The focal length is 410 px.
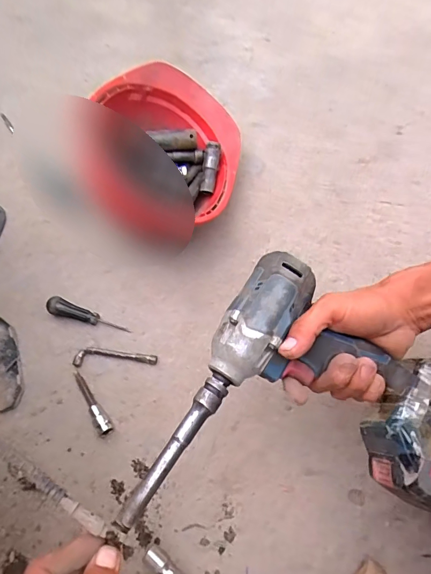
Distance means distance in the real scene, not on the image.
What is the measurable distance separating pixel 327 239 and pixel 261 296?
0.31 meters

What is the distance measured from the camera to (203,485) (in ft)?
1.63

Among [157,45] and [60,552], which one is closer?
[60,552]

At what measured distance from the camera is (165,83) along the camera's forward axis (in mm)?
610

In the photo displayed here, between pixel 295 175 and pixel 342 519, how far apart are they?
0.51m

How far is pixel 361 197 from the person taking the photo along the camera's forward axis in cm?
65.8

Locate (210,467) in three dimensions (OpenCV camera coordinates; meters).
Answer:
(-0.006, 0.224, 0.505)

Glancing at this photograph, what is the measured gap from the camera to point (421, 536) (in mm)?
462

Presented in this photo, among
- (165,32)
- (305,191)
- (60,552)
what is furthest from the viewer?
(165,32)

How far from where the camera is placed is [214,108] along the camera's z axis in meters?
0.64

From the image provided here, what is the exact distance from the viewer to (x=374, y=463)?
37.2 centimetres

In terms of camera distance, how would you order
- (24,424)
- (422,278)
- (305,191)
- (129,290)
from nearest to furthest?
(422,278)
(24,424)
(129,290)
(305,191)

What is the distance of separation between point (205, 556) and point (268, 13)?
3.036 feet

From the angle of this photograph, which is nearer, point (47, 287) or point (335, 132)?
point (47, 287)

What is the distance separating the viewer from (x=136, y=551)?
47.4cm

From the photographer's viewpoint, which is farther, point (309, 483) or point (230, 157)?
point (230, 157)

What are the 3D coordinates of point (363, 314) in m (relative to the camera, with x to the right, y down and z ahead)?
(0.131, 0.024, 0.359)

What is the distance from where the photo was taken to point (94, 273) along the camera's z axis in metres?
0.62

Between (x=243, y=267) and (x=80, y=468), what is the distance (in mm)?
347

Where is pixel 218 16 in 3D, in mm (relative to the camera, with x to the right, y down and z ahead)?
(6, -556, 834)

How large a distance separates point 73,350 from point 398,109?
0.68m

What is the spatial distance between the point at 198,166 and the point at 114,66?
366 millimetres

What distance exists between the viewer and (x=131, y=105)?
59.3 centimetres
